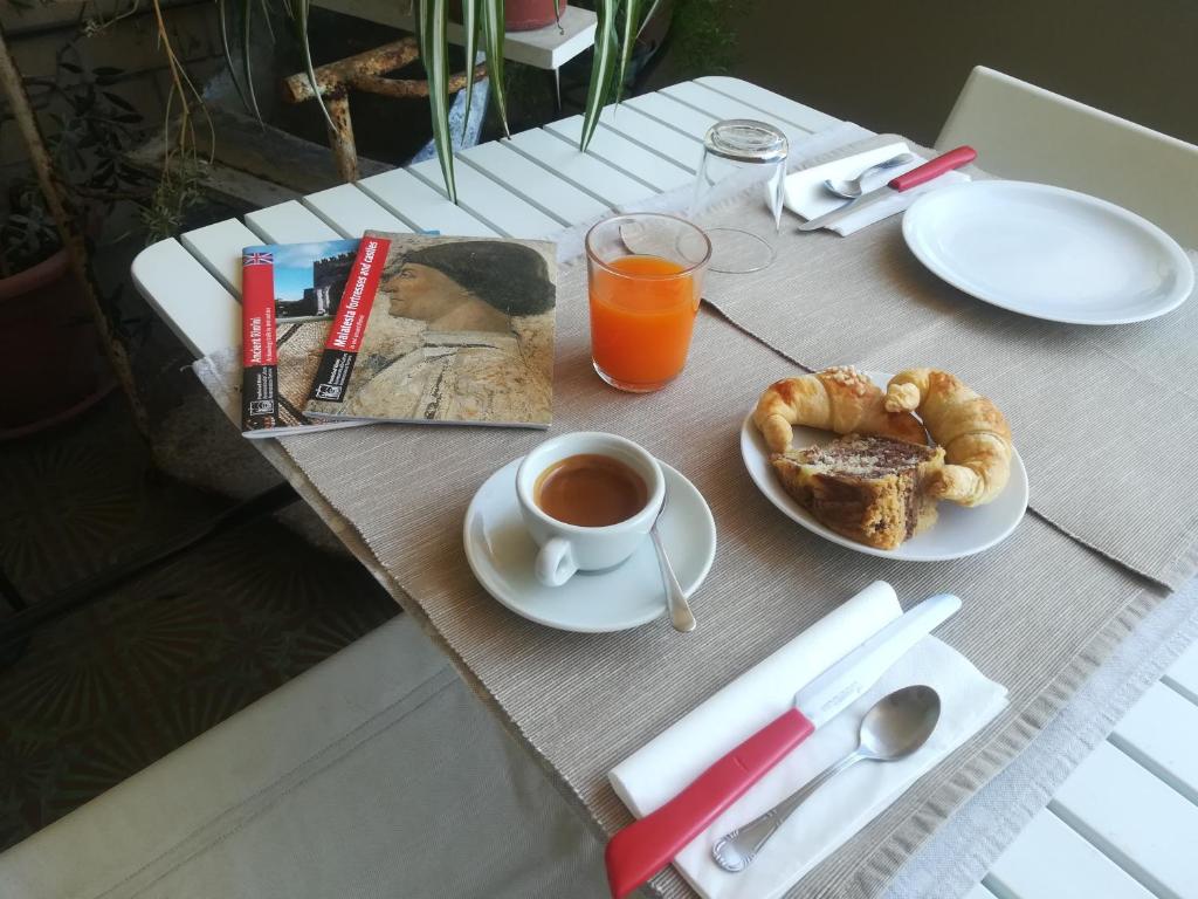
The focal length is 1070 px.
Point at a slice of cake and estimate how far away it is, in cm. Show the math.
Location: (863, 487)
Opposite edges: (775, 468), (935, 501)
Size in the image = √((935 - 775)² + (501 - 468)²) = 163 px
True size ≈ 8.8 cm
Depth = focal length · true size / size in the image = 1070 · 8.8 / 163 = 57.8 cm
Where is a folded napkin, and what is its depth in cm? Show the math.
Location: (849, 167)
Opposite edges: (785, 197), (966, 176)
Size in the image = √((966 - 785)² + (197 - 176)²) = 182 px
True size ≈ 15.0 cm
Depth = focal length · true size / size in the image = 1070 · 15.0 / 182 = 88.2 cm
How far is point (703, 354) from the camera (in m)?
0.708
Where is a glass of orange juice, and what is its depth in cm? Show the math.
Location: (644, 296)
Opposite edges: (634, 390), (653, 212)
Size in the image = √((653 - 634)² + (390 - 212)²) = 179 px
True size ≈ 11.0 cm
Depth = focal length · true size / size in the image = 1070 · 11.0 / 179 = 65.8 cm
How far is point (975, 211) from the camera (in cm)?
85.2
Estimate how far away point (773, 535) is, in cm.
58.8
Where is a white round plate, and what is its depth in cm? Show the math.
Location: (920, 547)
Opposite edges: (745, 465), (1011, 530)
Size in the image = √((1011 - 745)² + (530 - 465)²) = 274 px
True size ≈ 15.0 cm
Depth = focal length · true size / size in the image = 1070 · 15.0 / 274 = 58.6 cm
